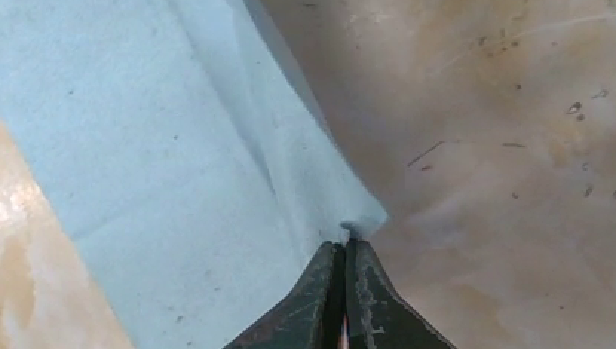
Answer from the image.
Now find how far point (24, 86) is from point (0, 42). [centimeters] Digits only.
Answer:
1.5
Range to point (24, 86)? [centimeters] Digits only.
Answer:
20.1
Please compute the straight-line distance between point (450, 275) and point (119, 331). [centimeters] Digits only.
Answer:
10.6
How much distance lies between point (241, 241) and point (149, 180), point to point? [centimeters] Digits only.
Answer:
3.3
What's the distance from my viewpoint to point (119, 331)? [centimeters] Digits only.
Answer:
20.7
From the camera, how far is point (241, 241)? [centimeters] Digits only.
Answer:
19.0
